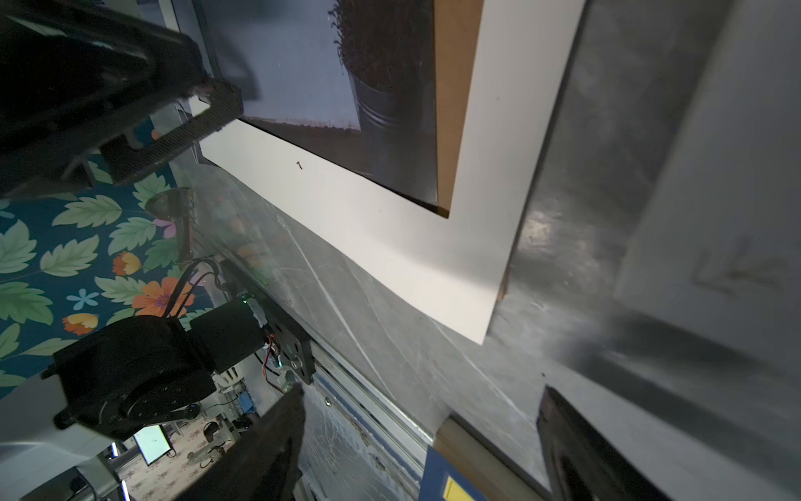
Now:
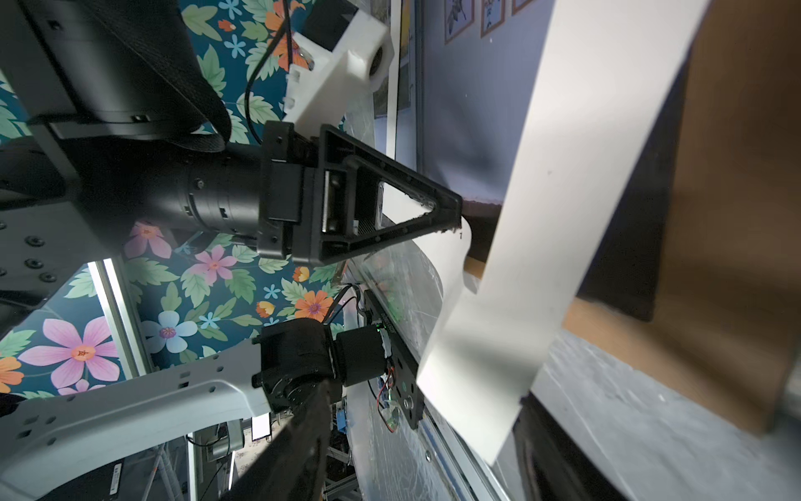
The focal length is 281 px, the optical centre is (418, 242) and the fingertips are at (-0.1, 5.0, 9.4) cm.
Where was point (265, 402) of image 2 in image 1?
[94, 436]
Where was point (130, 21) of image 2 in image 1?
out of view
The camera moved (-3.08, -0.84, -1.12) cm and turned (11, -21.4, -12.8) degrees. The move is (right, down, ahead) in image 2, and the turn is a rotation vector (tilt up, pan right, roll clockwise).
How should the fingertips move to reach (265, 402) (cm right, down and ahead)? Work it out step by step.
In image 1: (94, 436)
Lens distortion: small, but non-square pixels can throw off triangulation
Depth by eye ≈ 28.1 cm
Right of the camera ≈ -15.4 cm
Down from the camera ≈ 15.1 cm
Offset = (right, down, depth) - fingertips = (-15.4, 15.1, 28.1) - (-0.1, 5.0, 9.4) = (-15.3, 10.1, 18.7) cm
Would closing now pinch that exact spot? no
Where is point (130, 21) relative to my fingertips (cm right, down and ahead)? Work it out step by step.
In image 1: out of view, so can't triangulate
Depth by eye ≈ 11.8 cm
Right of the camera ≈ -12.1 cm
Down from the camera ≈ -8.6 cm
Offset = (right, down, depth) - fingertips = (-12.1, -8.6, 11.8) - (-0.1, 5.0, 9.4) = (-12.0, -13.6, 2.4) cm
Would closing now pinch that exact spot? no
